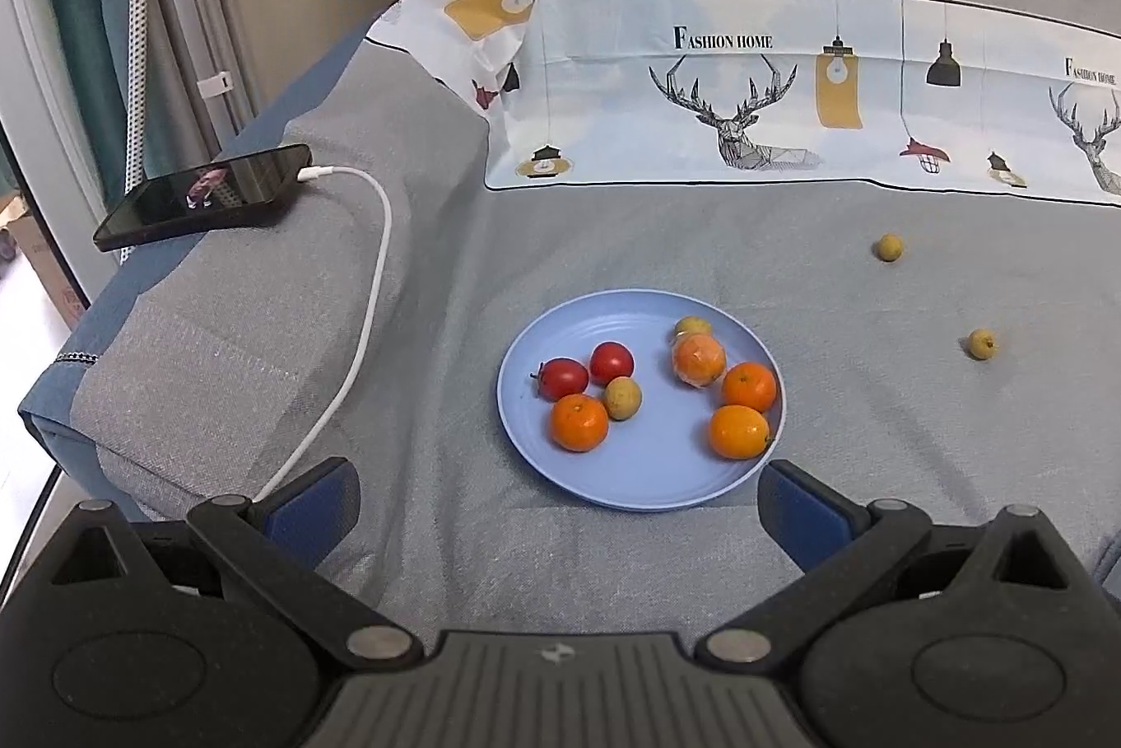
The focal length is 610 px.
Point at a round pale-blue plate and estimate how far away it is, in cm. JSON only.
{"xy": [645, 483], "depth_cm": 37.5}
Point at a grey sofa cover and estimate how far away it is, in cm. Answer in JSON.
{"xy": [662, 245], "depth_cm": 56.9}
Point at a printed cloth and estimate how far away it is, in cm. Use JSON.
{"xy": [826, 96], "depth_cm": 71.6}
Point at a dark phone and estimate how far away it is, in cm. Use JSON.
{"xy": [206, 195], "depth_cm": 33.8}
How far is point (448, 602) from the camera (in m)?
0.32
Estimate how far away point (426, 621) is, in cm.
31.4
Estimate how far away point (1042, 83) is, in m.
0.64
